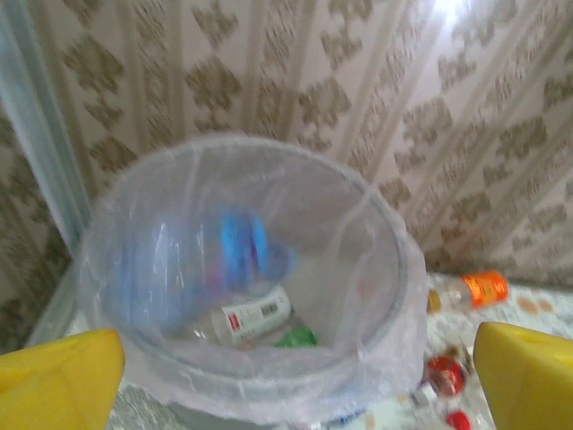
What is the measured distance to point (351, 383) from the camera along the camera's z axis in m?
0.23

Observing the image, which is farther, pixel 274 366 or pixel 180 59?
pixel 180 59

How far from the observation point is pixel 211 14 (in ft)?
1.23

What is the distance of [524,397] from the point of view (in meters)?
0.07

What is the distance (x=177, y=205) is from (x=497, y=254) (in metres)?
0.59

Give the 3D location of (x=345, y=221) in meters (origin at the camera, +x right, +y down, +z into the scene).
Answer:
(0.058, 0.006, 0.363)

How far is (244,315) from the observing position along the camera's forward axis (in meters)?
0.43

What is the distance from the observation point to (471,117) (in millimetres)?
458

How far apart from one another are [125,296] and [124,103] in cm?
30.9

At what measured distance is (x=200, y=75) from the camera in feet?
1.39

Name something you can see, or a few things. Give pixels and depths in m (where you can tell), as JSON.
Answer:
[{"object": "white-labelled bottle", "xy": [255, 315]}, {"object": "blurred blue-labelled bottle", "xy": [243, 252], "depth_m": 0.455}]

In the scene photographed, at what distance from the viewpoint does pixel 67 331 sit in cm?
48.2

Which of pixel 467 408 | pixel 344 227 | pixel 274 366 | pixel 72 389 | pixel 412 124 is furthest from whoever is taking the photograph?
pixel 467 408

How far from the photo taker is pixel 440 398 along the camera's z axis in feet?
1.66

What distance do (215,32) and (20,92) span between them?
0.791ft

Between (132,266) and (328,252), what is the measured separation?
203 millimetres

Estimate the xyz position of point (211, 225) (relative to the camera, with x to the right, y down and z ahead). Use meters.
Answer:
(-0.096, 0.012, 0.433)

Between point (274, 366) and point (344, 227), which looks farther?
point (344, 227)
